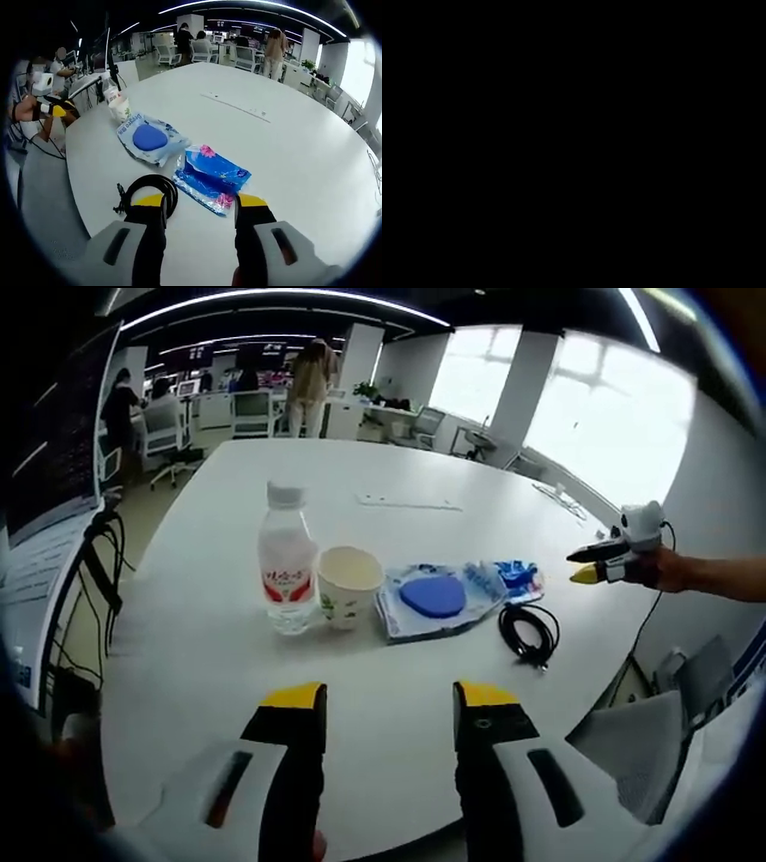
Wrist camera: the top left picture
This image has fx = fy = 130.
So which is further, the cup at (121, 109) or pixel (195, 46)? pixel (195, 46)
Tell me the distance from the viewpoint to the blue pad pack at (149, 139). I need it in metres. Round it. 0.30 m
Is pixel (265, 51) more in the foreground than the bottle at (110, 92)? nope
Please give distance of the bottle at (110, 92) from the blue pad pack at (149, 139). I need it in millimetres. 217 mm
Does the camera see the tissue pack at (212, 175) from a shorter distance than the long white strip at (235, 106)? yep
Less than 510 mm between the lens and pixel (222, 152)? yep
